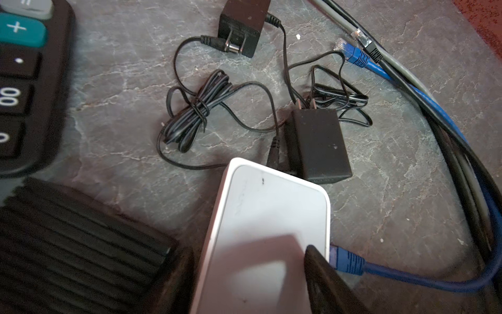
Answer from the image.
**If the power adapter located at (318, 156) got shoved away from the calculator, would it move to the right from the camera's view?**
Yes

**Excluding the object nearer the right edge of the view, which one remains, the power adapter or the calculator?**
The calculator

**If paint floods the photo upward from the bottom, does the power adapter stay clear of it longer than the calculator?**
No

